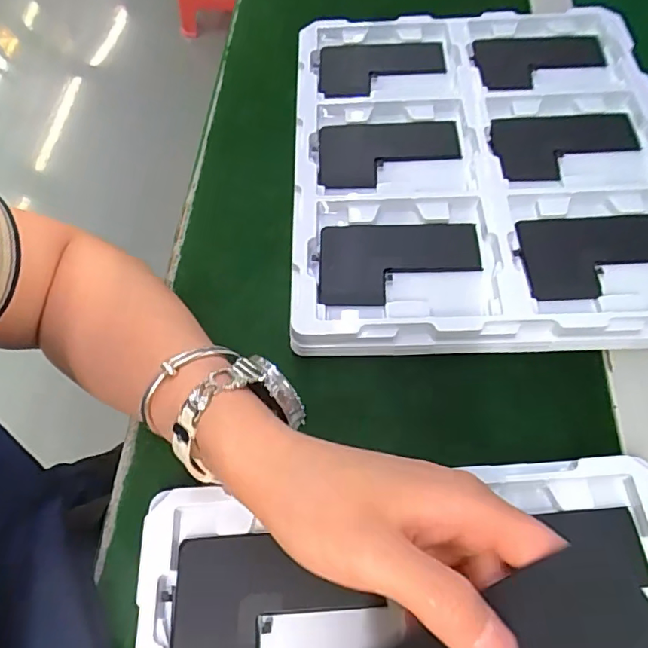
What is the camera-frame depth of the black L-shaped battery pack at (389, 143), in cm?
39.5
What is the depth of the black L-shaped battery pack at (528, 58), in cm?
43.0
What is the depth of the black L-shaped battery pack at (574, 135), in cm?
38.8
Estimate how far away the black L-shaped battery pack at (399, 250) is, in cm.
34.8
